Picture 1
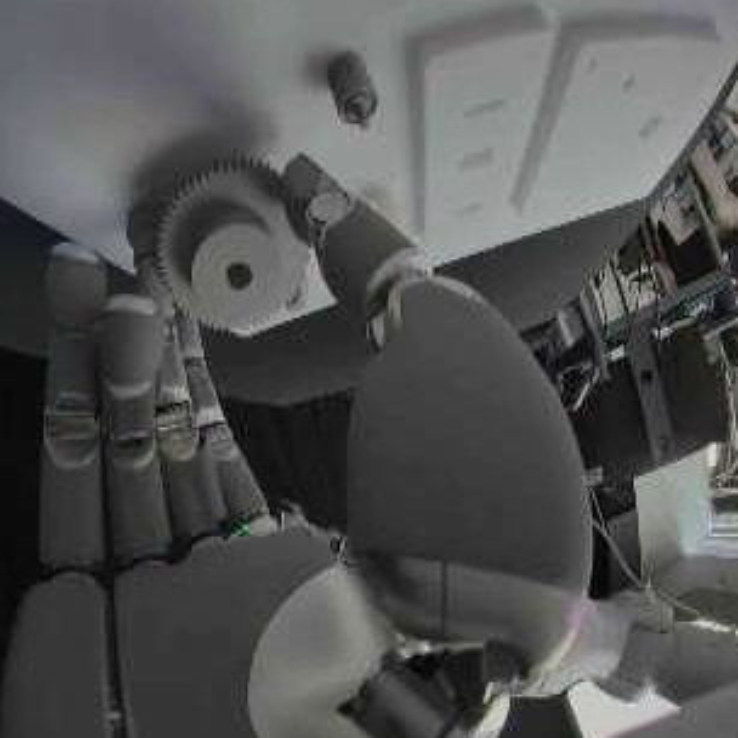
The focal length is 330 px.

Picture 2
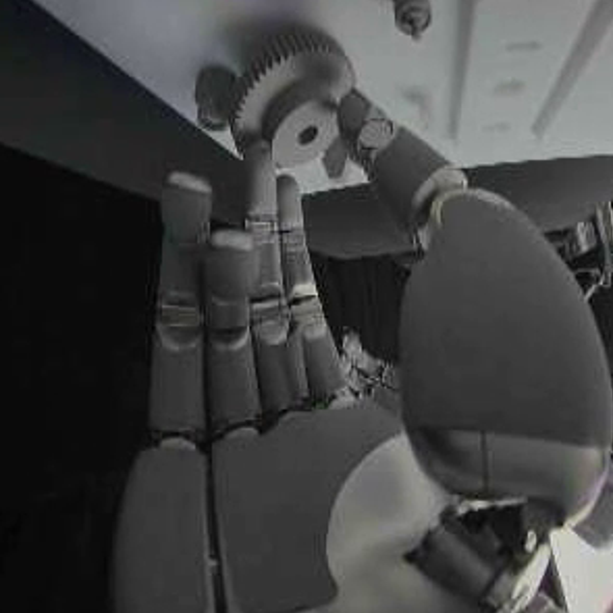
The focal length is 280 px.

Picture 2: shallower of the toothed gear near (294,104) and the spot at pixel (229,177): the toothed gear near (294,104)
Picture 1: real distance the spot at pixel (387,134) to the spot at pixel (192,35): 82 mm
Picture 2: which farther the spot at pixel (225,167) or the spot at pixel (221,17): the spot at pixel (225,167)
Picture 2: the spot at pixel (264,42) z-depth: 102 mm
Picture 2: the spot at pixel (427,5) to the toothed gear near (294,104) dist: 66 mm
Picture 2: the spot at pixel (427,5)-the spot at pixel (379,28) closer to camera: the spot at pixel (427,5)
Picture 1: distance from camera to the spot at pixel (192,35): 63 mm
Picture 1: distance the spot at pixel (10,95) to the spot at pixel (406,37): 130 mm
